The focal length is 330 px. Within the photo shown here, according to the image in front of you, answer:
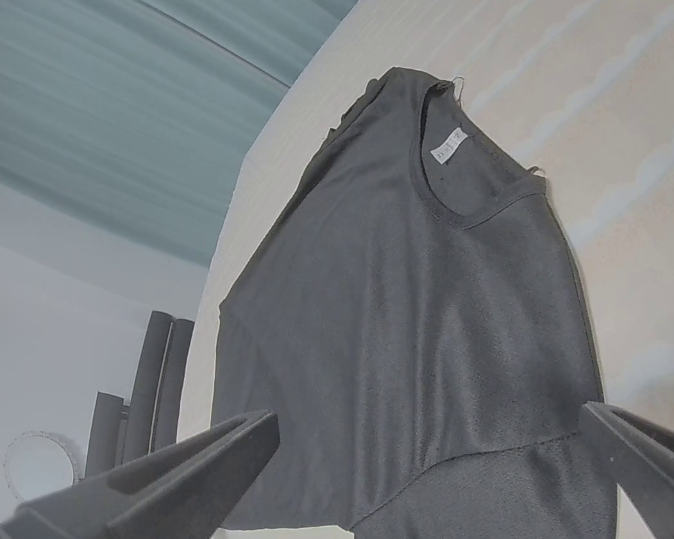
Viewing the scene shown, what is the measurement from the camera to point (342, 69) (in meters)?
0.674

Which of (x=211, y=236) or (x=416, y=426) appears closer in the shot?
(x=416, y=426)

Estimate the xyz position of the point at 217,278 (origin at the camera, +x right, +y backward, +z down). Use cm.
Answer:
(-34.4, -96.4, 2.8)

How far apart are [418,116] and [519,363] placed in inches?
9.71

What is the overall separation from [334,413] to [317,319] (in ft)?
0.337

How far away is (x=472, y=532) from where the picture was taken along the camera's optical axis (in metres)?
0.130

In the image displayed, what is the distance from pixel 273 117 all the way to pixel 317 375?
4.118ft

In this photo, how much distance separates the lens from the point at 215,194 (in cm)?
212.6

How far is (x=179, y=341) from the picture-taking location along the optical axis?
2.257m

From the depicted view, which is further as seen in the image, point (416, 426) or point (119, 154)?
point (119, 154)

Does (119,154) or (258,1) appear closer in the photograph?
(258,1)

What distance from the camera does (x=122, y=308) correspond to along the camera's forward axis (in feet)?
7.362

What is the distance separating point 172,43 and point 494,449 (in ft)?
6.256

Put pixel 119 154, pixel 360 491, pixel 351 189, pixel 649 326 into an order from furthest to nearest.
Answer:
pixel 119 154 > pixel 351 189 > pixel 360 491 > pixel 649 326

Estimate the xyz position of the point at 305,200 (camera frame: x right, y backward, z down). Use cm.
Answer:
(-4.8, -48.8, -9.9)

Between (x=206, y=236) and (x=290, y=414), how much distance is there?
7.724 ft

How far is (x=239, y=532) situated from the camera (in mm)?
365

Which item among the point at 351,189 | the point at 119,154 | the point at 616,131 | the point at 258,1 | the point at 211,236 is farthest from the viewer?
the point at 211,236

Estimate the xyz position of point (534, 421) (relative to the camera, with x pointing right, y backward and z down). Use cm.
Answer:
(8.4, -12.4, 7.0)

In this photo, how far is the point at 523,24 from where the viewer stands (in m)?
0.217

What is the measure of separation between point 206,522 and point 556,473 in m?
0.129

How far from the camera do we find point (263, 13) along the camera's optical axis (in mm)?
1267

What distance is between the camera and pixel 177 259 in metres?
2.652
